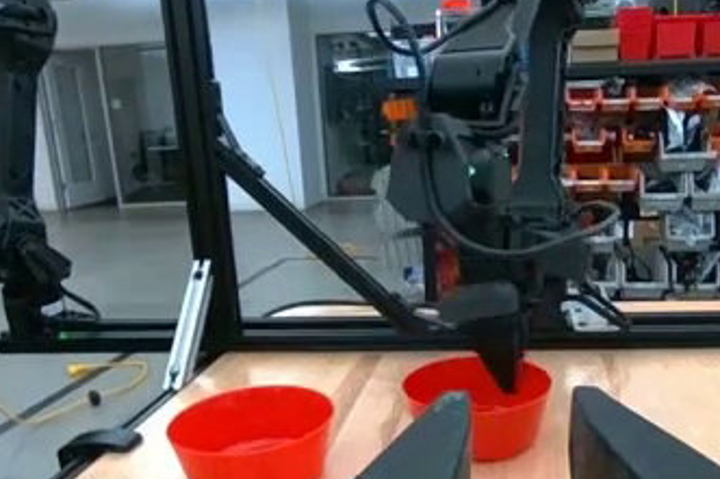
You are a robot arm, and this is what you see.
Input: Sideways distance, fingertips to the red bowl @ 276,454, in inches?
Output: Left: 4.8 inches
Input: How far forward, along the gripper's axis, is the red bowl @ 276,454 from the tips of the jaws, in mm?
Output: 304 millimetres
